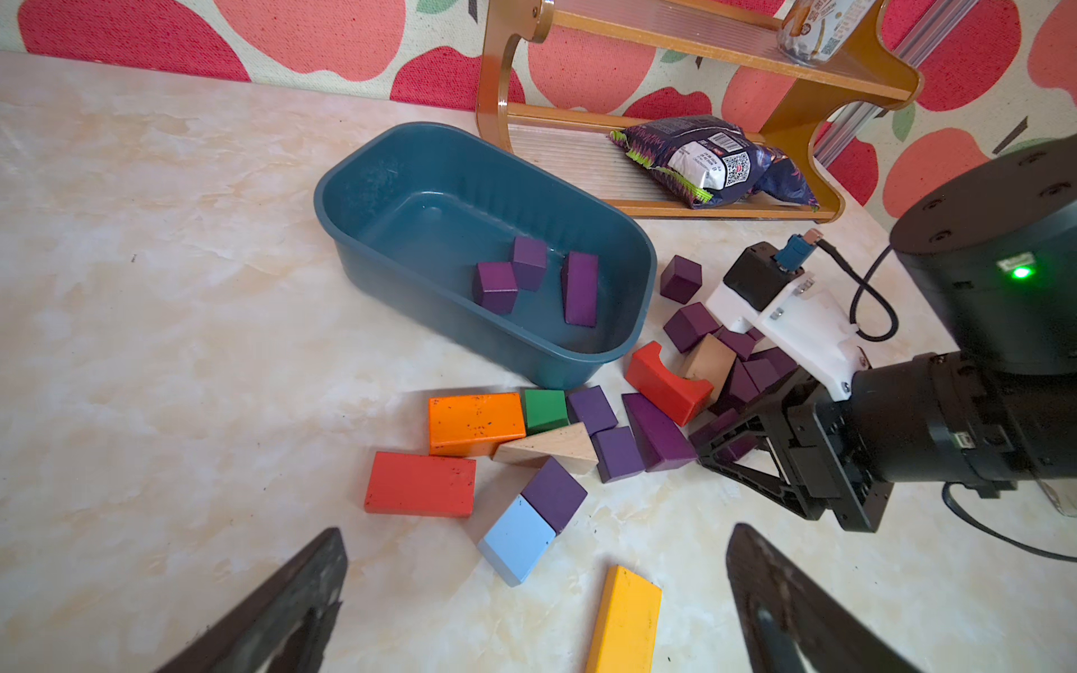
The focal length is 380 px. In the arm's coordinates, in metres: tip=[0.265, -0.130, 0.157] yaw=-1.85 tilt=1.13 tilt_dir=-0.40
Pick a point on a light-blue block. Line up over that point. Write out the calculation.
Light-blue block: at (518, 545)
Going straight down, the gripper lands at: (466, 590)
Offset right in the image ≈ 0.022 m
Offset up in the image ≈ 0.018 m
Image right, in the arm's axes = (cos(yaw), sin(yaw)) = (cos(-1.85), sin(-1.85)) = (-0.276, -0.961)
Image up, in the arm's axes = (-sin(yaw), cos(yaw)) = (0.961, -0.276)
Move = offset right · image right + offset up · image up = 0.022 · (-0.276, -0.961) + 0.018 · (0.961, -0.276) = (0.011, -0.026) m
New position = tip + move = (0.265, -0.130) + (0.011, -0.026) = (0.276, -0.156) m
Distance to move = √(0.011² + (-0.026)²) = 0.028 m
Lined up before moving (within 0.02 m)? 0.028 ≥ 0.02, so no
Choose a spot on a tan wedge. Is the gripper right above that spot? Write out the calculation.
Tan wedge: at (554, 448)
Going straight down, the gripper lands at: (466, 590)
Offset right in the image ≈ 0.044 m
Offset up in the image ≈ 0.069 m
Image right, in the arm's axes = (cos(yaw), sin(yaw)) = (cos(-1.85), sin(-1.85)) = (-0.276, -0.961)
Image up, in the arm's axes = (-sin(yaw), cos(yaw)) = (0.961, -0.276)
Move = offset right · image right + offset up · image up = 0.044 · (-0.276, -0.961) + 0.069 · (0.961, -0.276) = (0.054, -0.061) m
New position = tip + move = (0.265, -0.130) + (0.054, -0.061) = (0.319, -0.191) m
Distance to move = √(0.054² + (-0.061)²) = 0.081 m
Lined up (within 0.02 m)? 0.081 ≥ 0.02, so no
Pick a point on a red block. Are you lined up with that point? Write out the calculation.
Red block: at (419, 484)
Going straight down, the gripper lands at: (466, 590)
Offset right in the image ≈ -0.034 m
Offset up in the image ≈ 0.046 m
Image right, in the arm's axes = (cos(yaw), sin(yaw)) = (cos(-1.85), sin(-1.85)) = (-0.276, -0.961)
Image up, in the arm's axes = (-sin(yaw), cos(yaw)) = (0.961, -0.276)
Move = offset right · image right + offset up · image up = -0.034 · (-0.276, -0.961) + 0.046 · (0.961, -0.276) = (0.054, 0.020) m
New position = tip + move = (0.265, -0.130) + (0.054, 0.020) = (0.319, -0.110) m
Distance to move = √(0.054² + 0.020²) = 0.058 m
Lined up (within 0.02 m)? 0.058 ≥ 0.02, so no
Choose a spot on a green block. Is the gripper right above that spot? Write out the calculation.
Green block: at (546, 409)
Going straight down, the gripper lands at: (466, 590)
Offset right in the image ≈ 0.043 m
Offset up in the image ≈ 0.101 m
Image right, in the arm's axes = (cos(yaw), sin(yaw)) = (cos(-1.85), sin(-1.85)) = (-0.276, -0.961)
Image up, in the arm's axes = (-sin(yaw), cos(yaw)) = (0.961, -0.276)
Move = offset right · image right + offset up · image up = 0.043 · (-0.276, -0.961) + 0.101 · (0.961, -0.276) = (0.085, -0.069) m
New position = tip + move = (0.265, -0.130) + (0.085, -0.069) = (0.350, -0.199) m
Distance to move = √(0.085² + (-0.069)²) = 0.109 m
Lined up (within 0.02 m)? 0.109 ≥ 0.02, so no
